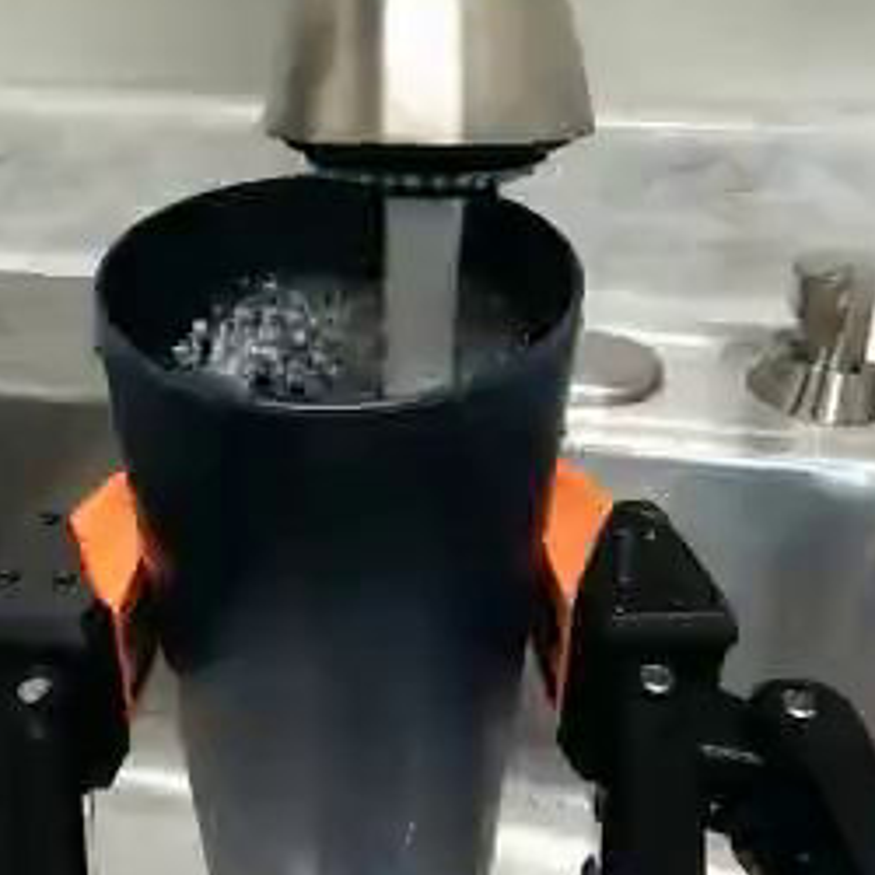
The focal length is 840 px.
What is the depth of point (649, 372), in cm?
35.8
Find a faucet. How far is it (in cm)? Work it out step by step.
Pixel: (831, 362)
Edges: (810, 422), (855, 253)
Size in pixels = sqrt((855 - 810)**2 + (422 - 253)**2) = 175 px
Physical size ~ 6.9 cm
Depth = focal length * physical size / size in pixels = 840 * 6.9 / 175 = 33.1 cm
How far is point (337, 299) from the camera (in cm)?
14.8
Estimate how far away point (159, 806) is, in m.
0.407
